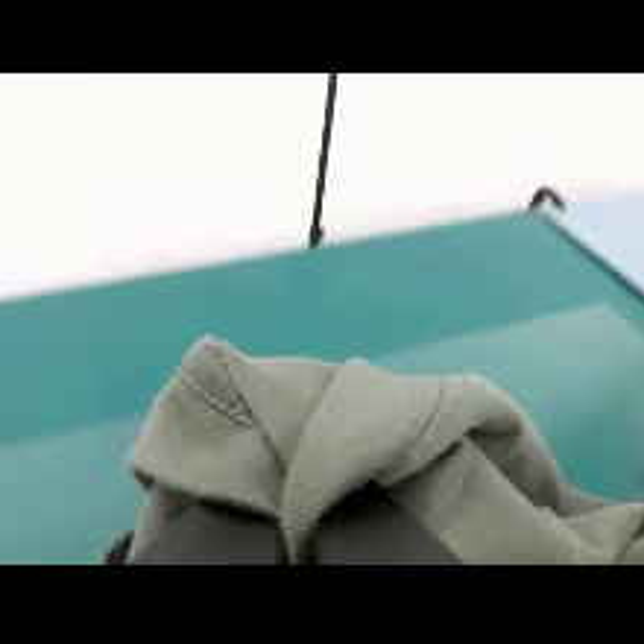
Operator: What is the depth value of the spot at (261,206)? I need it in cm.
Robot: 91.5cm
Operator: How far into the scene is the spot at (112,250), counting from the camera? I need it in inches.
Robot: 33.9in
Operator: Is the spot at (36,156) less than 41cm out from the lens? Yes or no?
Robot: No
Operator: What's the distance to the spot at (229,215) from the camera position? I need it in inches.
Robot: 35.5in
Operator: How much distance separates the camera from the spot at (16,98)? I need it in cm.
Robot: 71.1cm
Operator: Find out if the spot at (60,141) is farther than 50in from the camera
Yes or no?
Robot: No
